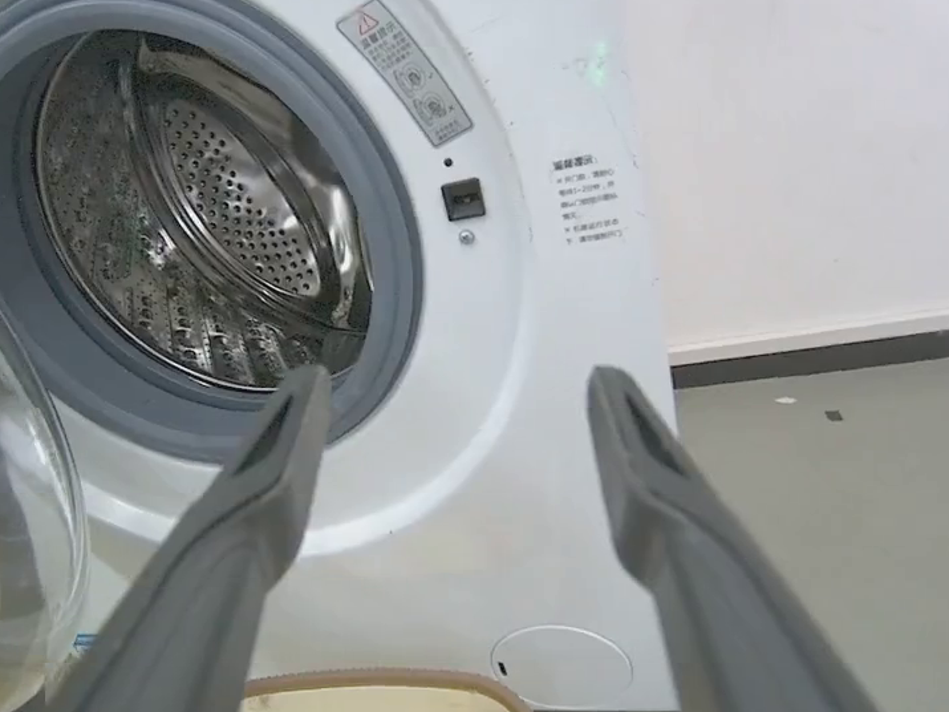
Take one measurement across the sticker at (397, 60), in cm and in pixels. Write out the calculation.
True span ≈ 8.1 cm
Edges: (356, 9), (458, 135)
Span in the image = √((458 − 356)² + (135 − 9)²) = 162 px
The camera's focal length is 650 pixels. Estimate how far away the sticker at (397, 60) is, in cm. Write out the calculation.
Distance = focal length × true span ÷ span in the image = 650 × 8.1 ÷ 162 = 32.5 cm
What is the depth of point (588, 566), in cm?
46.3
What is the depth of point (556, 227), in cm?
34.4
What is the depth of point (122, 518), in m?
0.542
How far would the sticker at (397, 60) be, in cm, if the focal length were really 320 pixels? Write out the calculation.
Distance = focal length × true span ÷ span in the image = 320 × 8.1 ÷ 162 = 16.0 cm
